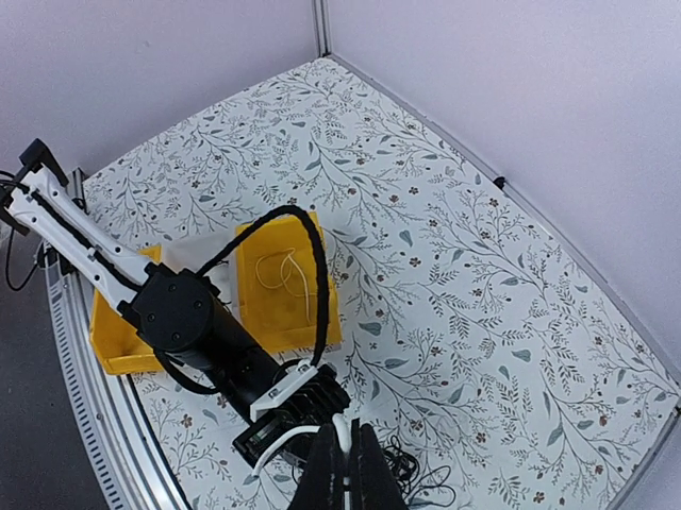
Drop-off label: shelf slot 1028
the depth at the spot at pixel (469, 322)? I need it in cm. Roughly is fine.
50 centimetres
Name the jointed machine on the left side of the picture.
A robot arm
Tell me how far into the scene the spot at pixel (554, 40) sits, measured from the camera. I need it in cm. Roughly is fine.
39 centimetres
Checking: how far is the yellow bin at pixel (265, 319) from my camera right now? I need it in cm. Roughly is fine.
51 centimetres
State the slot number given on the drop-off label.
1028
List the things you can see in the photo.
A black and white robot arm, yellow bins, a white bin, black and white cables, and a table surface with a leaf pattern are in view.
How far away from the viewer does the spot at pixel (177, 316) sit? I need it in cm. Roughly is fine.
23 centimetres
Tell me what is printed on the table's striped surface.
It isn't striped; it has a leafy plant pattern.
